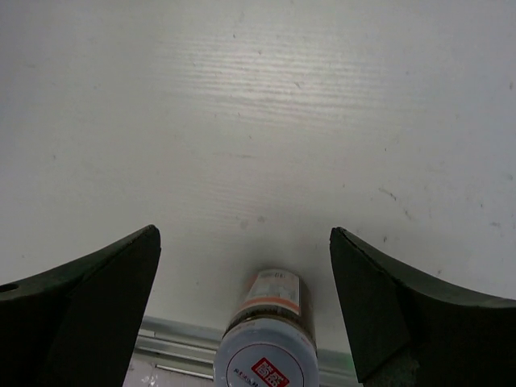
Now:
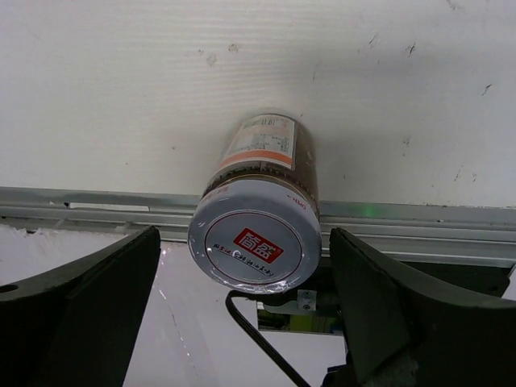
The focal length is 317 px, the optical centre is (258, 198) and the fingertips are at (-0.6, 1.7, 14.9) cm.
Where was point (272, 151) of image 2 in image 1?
[285, 299]
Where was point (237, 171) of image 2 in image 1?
[259, 311]
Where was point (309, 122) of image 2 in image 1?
[309, 280]
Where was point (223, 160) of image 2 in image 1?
[246, 300]
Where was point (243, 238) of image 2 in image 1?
[260, 366]
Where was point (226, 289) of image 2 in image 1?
out of view
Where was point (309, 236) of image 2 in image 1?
[310, 370]
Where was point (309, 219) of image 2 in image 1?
[311, 356]
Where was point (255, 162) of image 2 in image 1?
[272, 306]
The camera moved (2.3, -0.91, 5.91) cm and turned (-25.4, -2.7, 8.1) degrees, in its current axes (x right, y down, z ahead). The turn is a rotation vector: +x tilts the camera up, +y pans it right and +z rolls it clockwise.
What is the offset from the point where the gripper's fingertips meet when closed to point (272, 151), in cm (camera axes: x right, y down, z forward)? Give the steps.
Match in image 1: (285, 299)
Lens distortion: small
With the camera's turn undone = (285, 299) rotated by (25.4, 2.7, -8.1) degrees = (303, 150)
Shift in x = 303 - 272 = 31 px
Pixels from centre = 303 - 258 = 45 px
Depth = (focal length * move right - pixels from centre * move ahead) / shift = (317 * 2.3 - 45 * 5.91) / 31 = (729.1 - 265.95) / 31 = 463.15 / 31 = 14.9 cm
Right of the camera = (x - centre x) * depth / focal length = (272 - 258) * 14.9 / 317 = 0.7 cm
Down from the camera = (y - centre y) * depth / focal length = (151 - 198) * 14.9 / 317 = -2.2 cm
From the fingertips = (right, down, depth) - fingertips = (0.7, -2.2, 14.9) - (-0.6, 1.7, 14.9) = (1.3, -3.9, 0.0) cm
Between the fingers? no
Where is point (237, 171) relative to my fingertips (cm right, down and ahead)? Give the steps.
Match in image 1: (259, 311)
Lens distortion: small
With the camera's turn undone = (259, 311) rotated by (25.4, 2.7, -8.1) degrees = (279, 164)
Shift in x = 279 - 237 = 42 px
Pixels from centre = 279 - 258 = 21 px
Depth = (focal length * move right - pixels from centre * move ahead) / shift = (317 * 2.3 - 21 * 5.91) / 42 = (729.1 - 124.11) / 42 = 604.99 / 42 = 14.4 cm
Right of the camera = (x - centre x) * depth / focal length = (237 - 258) * 14.4 / 317 = -1.0 cm
Down from the camera = (y - centre y) * depth / focal length = (171 - 198) * 14.4 / 317 = -1.2 cm
From the fingertips = (right, down, depth) - fingertips = (-1.0, -1.2, 14.4) - (-0.6, 1.7, 14.9) = (-0.4, -2.9, -0.5) cm
Between the fingers? no
